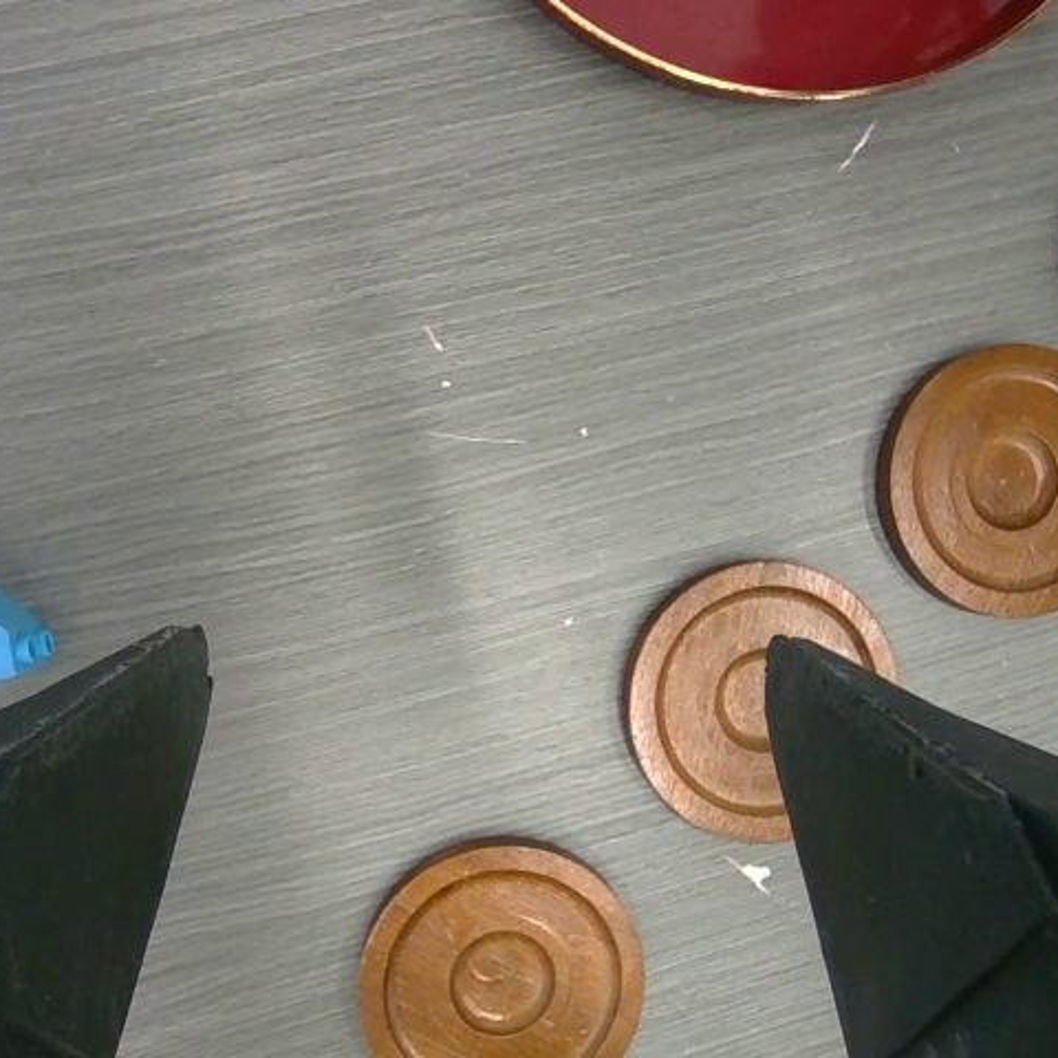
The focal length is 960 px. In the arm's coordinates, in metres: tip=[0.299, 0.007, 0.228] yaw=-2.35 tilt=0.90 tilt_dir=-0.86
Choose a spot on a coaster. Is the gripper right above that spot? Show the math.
Coaster: at (757, 600)
Spot straight below the gripper: (435, 595)
Offset right in the image ≈ 0.124 m
Offset up in the image ≈ -0.001 m
Image right, in the arm's axes = (cos(yaw), sin(yaw)) = (cos(-2.35), sin(-2.35)) = (-0.703, -0.711)
Image up, in the arm's axes = (-sin(yaw), cos(yaw)) = (0.711, -0.703)
Move = offset right × image right + offset up × image up = 0.124 × (-0.703, -0.711) + (-0.001) × (0.711, -0.703) = (-0.088, -0.087) m
Goal = tip + move = (0.299, 0.007) + (-0.088, -0.087) = (0.211, -0.080) m
Distance to move = √((-0.088)² + (-0.087)²) = 0.124 m
Lined up (within 0.02 m)? 0.124 ≥ 0.02, so no
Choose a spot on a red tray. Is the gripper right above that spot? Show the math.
Red tray: at (783, 49)
Spot straight below the gripper: (435, 595)
Offset right in the image ≈ 0.134 m
Offset up in the image ≈ 0.213 m
Image right, in the arm's axes = (cos(yaw), sin(yaw)) = (cos(-2.35), sin(-2.35)) = (-0.703, -0.711)
Image up, in the arm's axes = (-sin(yaw), cos(yaw)) = (0.711, -0.703)
Move = offset right × image right + offset up × image up = 0.134 × (-0.703, -0.711) + 0.213 × (0.711, -0.703) = (0.057, -0.245) m
Goal = tip + move = (0.299, 0.007) + (0.057, -0.245) = (0.356, -0.238) m
Distance to move = √(0.057² + (-0.245)²) = 0.252 m
Lined up (within 0.02 m)? 0.252 ≥ 0.02, so no
